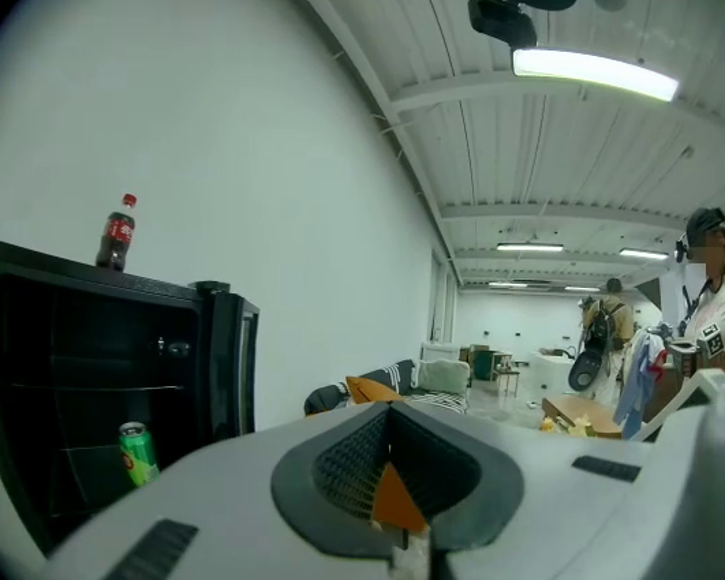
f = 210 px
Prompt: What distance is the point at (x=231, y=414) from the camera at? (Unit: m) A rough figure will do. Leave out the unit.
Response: 0.28

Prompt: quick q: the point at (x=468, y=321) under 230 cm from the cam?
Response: no

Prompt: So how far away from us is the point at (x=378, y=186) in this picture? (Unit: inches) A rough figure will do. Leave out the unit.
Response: 63

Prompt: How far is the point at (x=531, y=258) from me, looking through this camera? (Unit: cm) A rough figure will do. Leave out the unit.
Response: 348

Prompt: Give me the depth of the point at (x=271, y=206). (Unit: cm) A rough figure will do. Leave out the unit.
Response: 80

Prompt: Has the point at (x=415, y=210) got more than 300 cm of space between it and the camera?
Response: no

